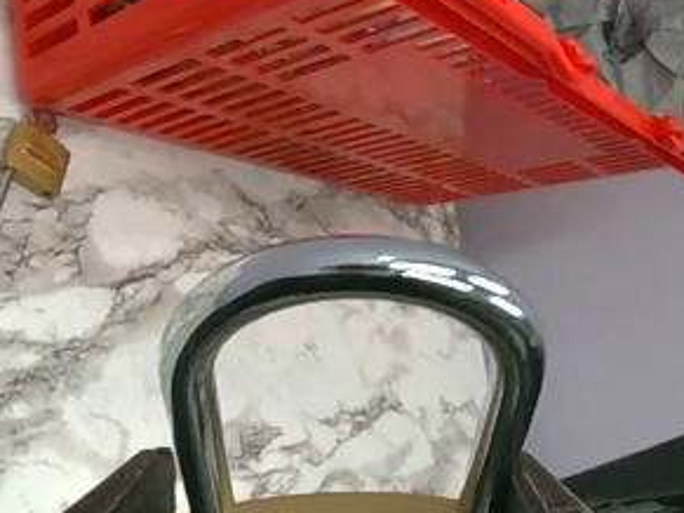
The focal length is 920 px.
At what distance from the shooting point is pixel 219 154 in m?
0.564

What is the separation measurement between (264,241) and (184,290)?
85 millimetres

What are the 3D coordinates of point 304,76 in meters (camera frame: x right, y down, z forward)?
(-0.017, -0.082, 0.435)

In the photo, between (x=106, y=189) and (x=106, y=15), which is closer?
(x=106, y=15)

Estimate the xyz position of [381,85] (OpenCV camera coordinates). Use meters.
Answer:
(0.019, -0.081, 0.451)

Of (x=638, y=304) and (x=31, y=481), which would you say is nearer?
(x=31, y=481)

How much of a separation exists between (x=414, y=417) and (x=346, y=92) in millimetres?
314

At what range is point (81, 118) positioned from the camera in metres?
0.478

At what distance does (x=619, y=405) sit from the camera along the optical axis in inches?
30.82

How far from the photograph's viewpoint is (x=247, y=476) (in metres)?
0.531

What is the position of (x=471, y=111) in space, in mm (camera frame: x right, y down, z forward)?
(69, -76, 498)

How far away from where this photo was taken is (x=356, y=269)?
0.112 metres

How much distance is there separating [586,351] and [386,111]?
39.4 centimetres

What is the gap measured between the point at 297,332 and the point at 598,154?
22.4 centimetres

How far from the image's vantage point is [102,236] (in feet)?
1.597

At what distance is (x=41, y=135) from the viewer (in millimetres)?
456

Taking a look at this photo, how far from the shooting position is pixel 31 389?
429 millimetres

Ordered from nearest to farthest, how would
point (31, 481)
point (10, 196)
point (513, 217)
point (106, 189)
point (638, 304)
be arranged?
point (31, 481), point (10, 196), point (106, 189), point (638, 304), point (513, 217)

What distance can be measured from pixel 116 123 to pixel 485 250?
1.486 feet

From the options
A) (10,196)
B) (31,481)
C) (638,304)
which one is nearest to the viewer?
(31,481)

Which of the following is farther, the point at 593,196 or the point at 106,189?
the point at 593,196

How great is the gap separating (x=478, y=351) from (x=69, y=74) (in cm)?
47.5

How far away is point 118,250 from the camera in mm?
494
